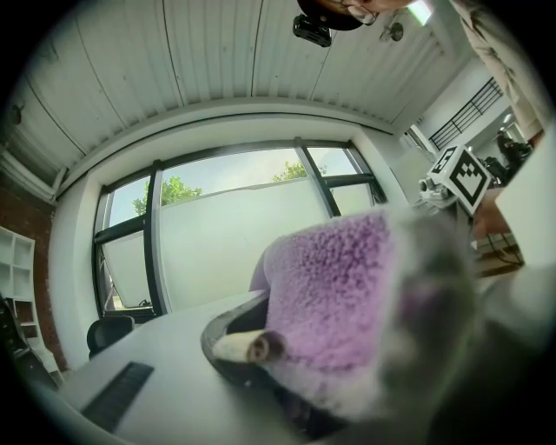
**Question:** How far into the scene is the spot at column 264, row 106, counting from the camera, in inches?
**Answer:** 42.6 in

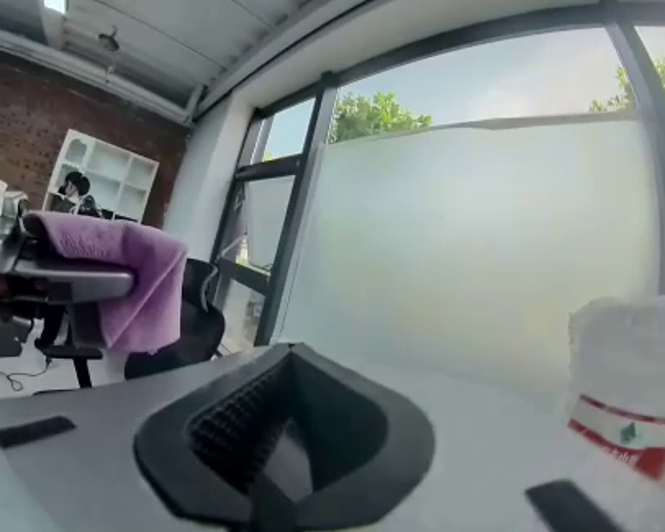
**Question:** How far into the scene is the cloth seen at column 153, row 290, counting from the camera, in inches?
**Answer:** 7.9 in

